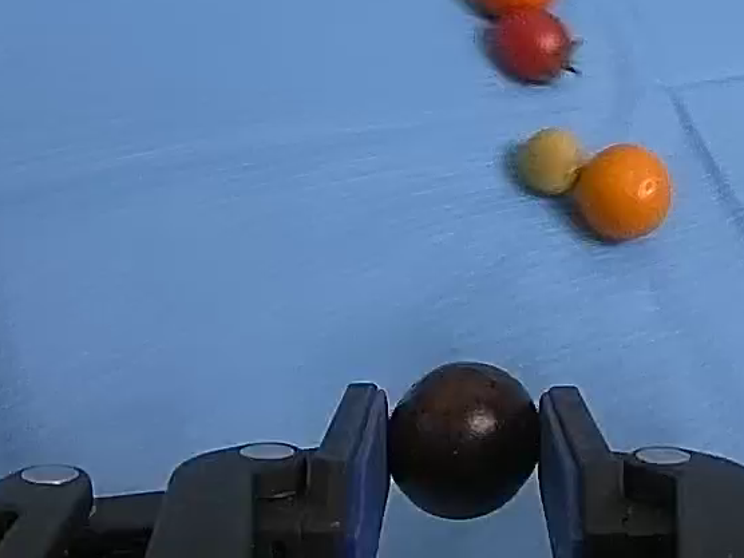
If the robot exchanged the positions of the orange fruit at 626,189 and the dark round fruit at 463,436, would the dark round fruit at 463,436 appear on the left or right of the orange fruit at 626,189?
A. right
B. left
A. right
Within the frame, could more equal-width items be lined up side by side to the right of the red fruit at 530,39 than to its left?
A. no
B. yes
A. no
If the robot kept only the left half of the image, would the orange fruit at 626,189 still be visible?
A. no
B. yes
A. no
